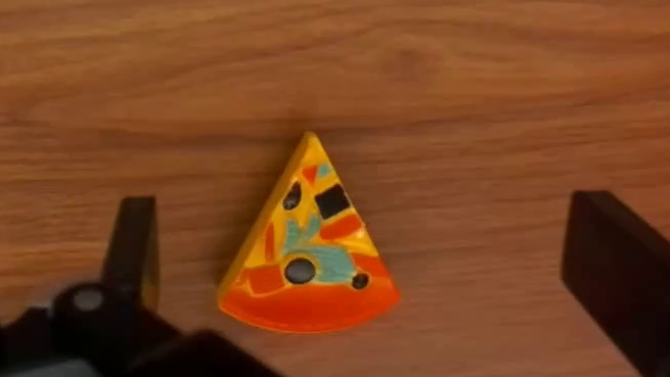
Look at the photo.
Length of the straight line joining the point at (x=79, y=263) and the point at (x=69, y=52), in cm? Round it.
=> About 8 cm
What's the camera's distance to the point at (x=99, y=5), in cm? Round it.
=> About 24 cm
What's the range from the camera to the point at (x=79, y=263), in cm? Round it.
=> About 27 cm
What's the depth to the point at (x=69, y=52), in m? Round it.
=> About 0.25 m
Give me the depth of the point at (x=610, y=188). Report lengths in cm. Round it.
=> About 30 cm
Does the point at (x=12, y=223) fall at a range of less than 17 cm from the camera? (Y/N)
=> N
